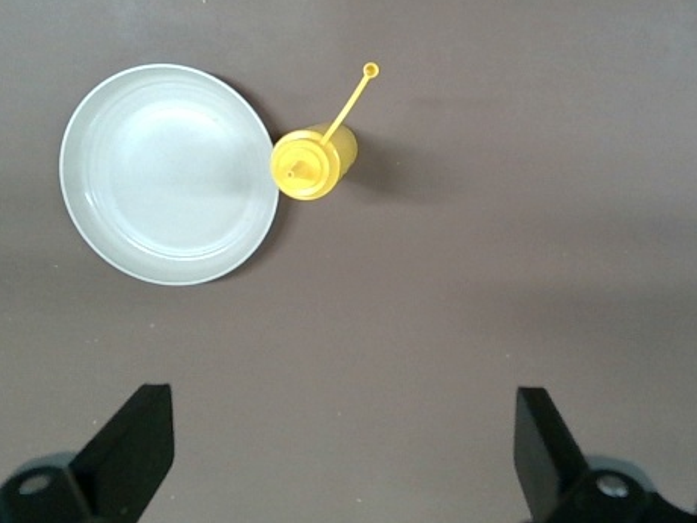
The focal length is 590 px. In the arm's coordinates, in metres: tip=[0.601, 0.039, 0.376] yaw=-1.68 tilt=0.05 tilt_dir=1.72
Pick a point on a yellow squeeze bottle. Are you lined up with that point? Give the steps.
Yellow squeeze bottle: at (312, 158)
Where the gripper would land: (394, 199)
Gap right in the image ≈ -0.048 m
Gap up in the image ≈ 0.050 m
Image right, in the arm's axes = (cos(yaw), sin(yaw)) = (cos(-1.68), sin(-1.68)) = (-0.109, -0.994)
Image up, in the arm's axes = (-sin(yaw), cos(yaw)) = (0.994, -0.109)
Move = gap right × image right + gap up × image up = -0.048 × (-0.109, -0.994) + 0.050 × (0.994, -0.109) = (0.055, 0.042) m
New position = tip + move = (0.601, 0.039) + (0.055, 0.042) = (0.656, 0.081) m
Length of the move = √(0.055² + 0.042²) = 0.069 m
Lined up (within 0.02 m)? 0.069 ≥ 0.02, so no
